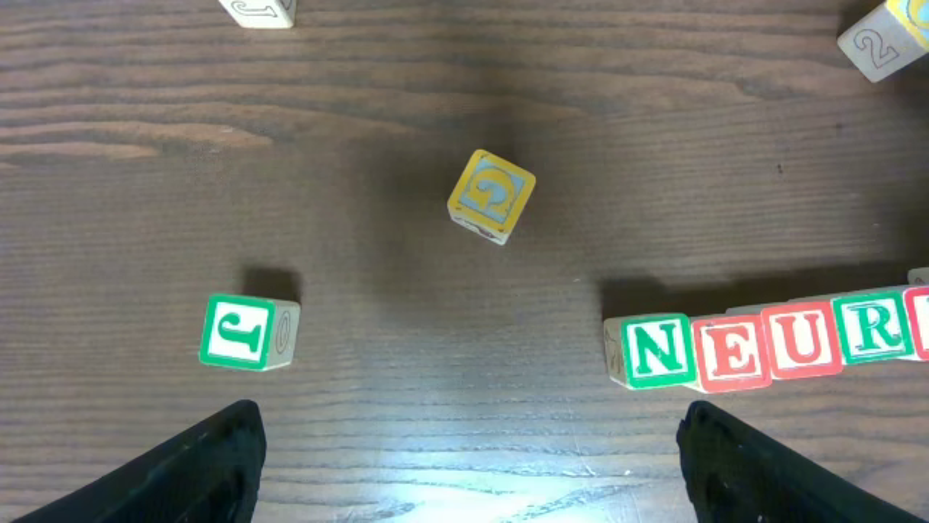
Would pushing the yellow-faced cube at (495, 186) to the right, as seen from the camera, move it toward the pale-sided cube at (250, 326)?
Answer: No.
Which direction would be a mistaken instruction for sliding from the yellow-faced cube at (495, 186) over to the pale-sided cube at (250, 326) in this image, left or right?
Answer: Right.
